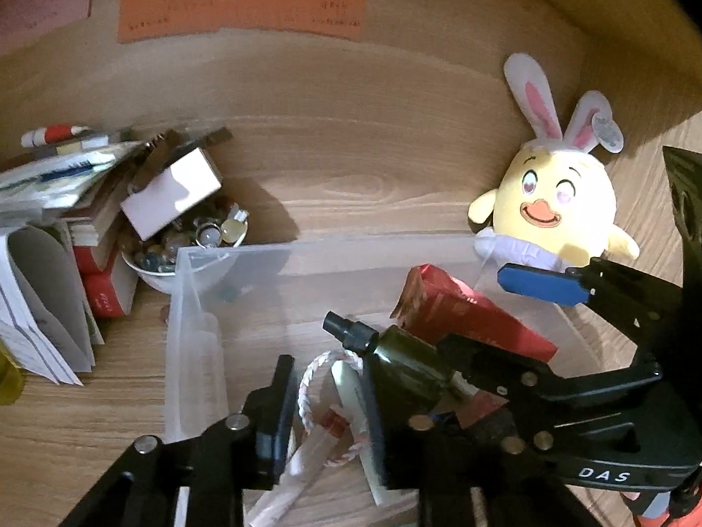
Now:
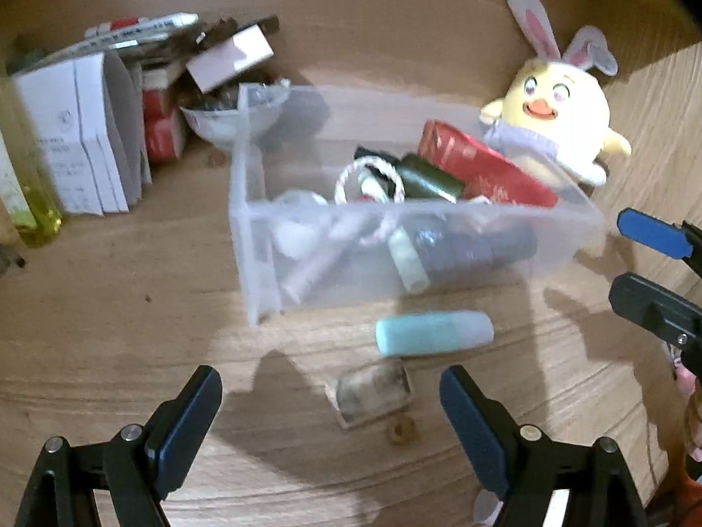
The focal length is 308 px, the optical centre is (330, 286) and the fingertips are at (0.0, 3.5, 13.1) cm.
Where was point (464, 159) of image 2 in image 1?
[454, 315]
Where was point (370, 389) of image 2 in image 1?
out of view
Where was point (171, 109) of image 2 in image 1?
[111, 259]
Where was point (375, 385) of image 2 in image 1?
out of view
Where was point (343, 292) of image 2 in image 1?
[312, 513]
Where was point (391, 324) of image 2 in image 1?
out of view
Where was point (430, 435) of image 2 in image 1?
out of view
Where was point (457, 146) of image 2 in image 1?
[446, 301]
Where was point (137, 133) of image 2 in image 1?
[76, 298]
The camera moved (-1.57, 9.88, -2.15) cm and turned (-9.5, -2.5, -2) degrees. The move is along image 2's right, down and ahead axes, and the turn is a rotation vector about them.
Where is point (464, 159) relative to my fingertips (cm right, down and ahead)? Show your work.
In image 1: (454, 315)
Lens distortion: too large to triangulate
Depth by eye ≈ 23.4 cm
Right of the camera ≈ 11.7 cm
Down from the camera ≈ -11.1 cm
From the fingertips = (right, down, depth) − fingertips = (11.7, -11.1, 23.4) − (0.0, 3.5, 13.1) = (11.7, -14.6, 10.3) cm
Between the fingers? no
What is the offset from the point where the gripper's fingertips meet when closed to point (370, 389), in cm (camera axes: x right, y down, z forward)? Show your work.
In image 1: out of view, so can't triangulate
Depth by eye ≈ 13.9 cm
Right of the camera ≈ 1.9 cm
Down from the camera ≈ 4.9 cm
From the fingertips = (right, down, depth) − fingertips = (1.9, 4.9, 13.9) − (0.0, 3.5, 13.1) = (1.9, 1.4, 0.8) cm
Between the fingers? maybe
